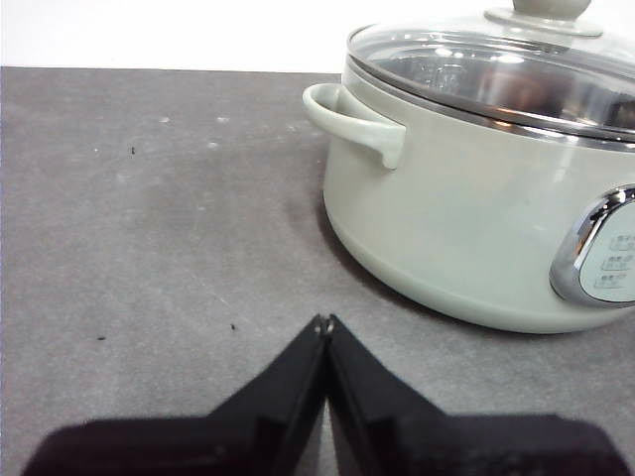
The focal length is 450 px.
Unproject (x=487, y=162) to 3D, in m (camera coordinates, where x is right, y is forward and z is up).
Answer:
(0.076, 0.212, 0.036)

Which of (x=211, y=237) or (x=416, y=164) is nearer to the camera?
(x=416, y=164)

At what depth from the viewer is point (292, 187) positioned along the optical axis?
1.348ft

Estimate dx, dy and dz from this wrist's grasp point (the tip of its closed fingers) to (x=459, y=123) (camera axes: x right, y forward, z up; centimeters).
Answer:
(6.3, 7.8, 8.1)

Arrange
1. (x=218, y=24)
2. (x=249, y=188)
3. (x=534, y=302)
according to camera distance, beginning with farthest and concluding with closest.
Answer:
(x=218, y=24) > (x=249, y=188) > (x=534, y=302)

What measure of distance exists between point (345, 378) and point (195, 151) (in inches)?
15.75

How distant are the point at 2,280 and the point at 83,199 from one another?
0.098 metres

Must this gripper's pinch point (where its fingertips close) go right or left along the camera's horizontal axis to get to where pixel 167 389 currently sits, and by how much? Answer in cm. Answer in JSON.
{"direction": "left", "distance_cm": 8.0}

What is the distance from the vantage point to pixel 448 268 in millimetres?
248

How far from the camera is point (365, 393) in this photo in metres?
0.086

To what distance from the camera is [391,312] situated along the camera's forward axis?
0.290 meters

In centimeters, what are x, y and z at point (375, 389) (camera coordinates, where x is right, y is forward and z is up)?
(1.0, 8.7, -2.9)

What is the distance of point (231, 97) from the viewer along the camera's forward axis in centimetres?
58.7

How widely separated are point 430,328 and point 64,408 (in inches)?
7.97

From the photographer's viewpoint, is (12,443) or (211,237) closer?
(12,443)

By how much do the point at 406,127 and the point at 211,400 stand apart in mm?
169

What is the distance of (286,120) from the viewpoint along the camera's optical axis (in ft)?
1.782

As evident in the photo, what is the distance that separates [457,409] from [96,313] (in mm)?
210

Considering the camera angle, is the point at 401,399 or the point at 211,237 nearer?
the point at 401,399

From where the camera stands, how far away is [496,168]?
0.693ft

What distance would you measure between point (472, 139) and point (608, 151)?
5.6 cm

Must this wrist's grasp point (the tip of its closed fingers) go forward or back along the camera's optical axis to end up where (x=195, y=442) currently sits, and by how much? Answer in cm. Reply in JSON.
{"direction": "back", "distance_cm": 7.9}

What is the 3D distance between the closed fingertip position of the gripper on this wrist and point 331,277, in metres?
0.181

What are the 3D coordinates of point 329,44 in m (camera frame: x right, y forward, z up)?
(0.008, 0.721, 0.311)

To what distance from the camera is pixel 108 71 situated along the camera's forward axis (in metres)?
0.623

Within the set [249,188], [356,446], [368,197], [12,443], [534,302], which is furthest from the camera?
[249,188]

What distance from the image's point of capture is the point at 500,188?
0.216 metres
